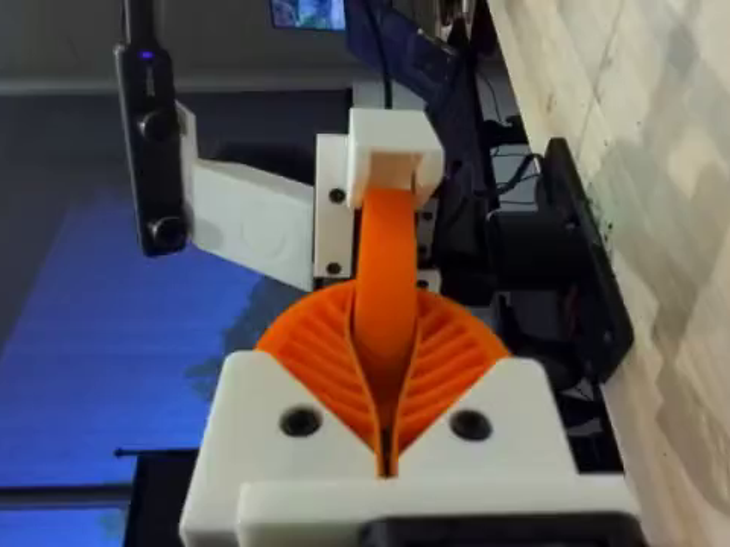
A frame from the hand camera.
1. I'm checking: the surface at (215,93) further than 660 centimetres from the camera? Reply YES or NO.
NO
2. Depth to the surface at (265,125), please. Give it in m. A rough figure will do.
3.61
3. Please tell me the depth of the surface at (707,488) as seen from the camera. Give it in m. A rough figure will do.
0.28
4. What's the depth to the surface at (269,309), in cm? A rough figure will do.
280
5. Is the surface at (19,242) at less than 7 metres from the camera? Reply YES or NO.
YES
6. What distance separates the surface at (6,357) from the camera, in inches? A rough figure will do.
103
